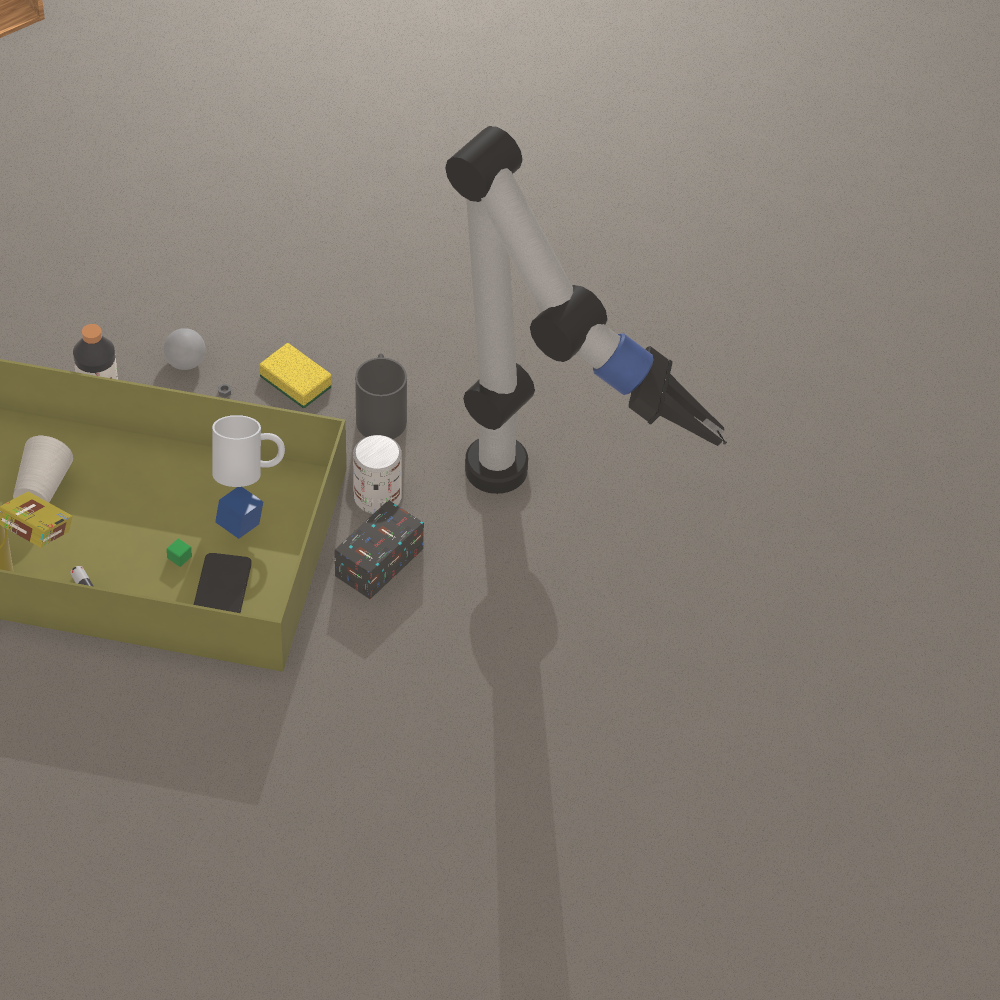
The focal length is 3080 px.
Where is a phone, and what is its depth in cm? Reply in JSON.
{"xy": [223, 582], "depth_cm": 466.0}
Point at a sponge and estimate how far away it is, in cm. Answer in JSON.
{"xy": [295, 375], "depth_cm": 489.9}
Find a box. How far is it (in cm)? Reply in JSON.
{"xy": [379, 549], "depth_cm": 463.8}
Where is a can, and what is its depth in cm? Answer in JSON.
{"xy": [377, 472], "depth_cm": 468.1}
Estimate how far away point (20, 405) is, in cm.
485.9
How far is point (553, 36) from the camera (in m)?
5.459
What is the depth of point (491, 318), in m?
4.525
